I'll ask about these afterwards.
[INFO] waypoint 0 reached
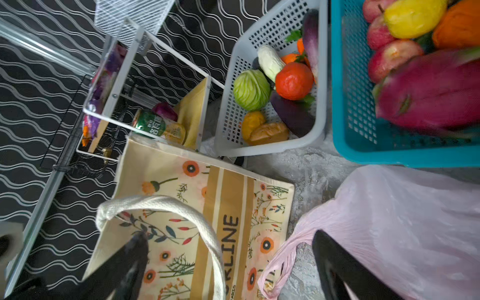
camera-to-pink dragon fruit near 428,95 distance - 7 in
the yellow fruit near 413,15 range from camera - 8 in
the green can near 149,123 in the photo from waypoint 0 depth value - 14 in
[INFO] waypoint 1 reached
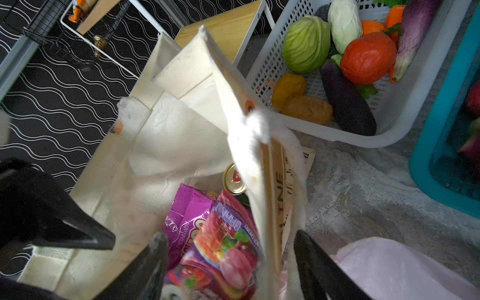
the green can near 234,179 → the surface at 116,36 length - 24 in
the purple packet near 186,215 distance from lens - 10 in
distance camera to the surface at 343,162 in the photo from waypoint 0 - 12 in
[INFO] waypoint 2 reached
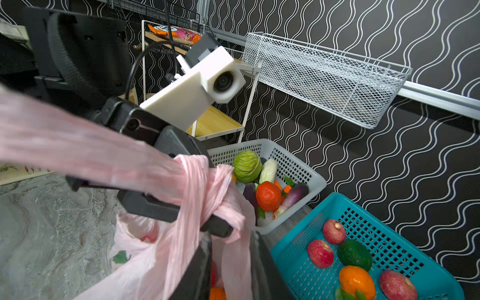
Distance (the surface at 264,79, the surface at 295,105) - 7 in
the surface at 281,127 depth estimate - 25 in
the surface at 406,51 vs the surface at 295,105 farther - the surface at 295,105
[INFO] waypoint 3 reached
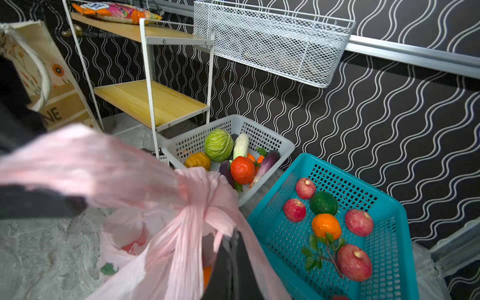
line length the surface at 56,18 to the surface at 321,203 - 37 in
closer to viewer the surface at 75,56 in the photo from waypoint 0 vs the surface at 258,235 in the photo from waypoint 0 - the surface at 258,235 in the photo from waypoint 0
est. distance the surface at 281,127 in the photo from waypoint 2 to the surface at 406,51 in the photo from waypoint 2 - 14 in
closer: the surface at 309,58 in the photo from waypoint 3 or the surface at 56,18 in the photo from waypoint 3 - the surface at 309,58 in the photo from waypoint 3
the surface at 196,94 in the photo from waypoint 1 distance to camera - 7 in
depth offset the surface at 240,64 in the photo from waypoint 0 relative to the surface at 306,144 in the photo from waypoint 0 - 10 in
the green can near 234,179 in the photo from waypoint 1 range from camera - 11 in
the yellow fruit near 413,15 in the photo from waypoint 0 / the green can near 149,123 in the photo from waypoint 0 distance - 18 in
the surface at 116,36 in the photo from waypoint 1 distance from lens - 22 in
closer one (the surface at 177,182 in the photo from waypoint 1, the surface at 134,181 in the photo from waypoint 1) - the surface at 134,181 in the photo from waypoint 1
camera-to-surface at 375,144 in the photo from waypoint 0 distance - 10 in
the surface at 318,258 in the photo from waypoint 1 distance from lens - 3 in
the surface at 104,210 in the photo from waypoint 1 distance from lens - 8 in
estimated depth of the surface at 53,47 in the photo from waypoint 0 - 23 in
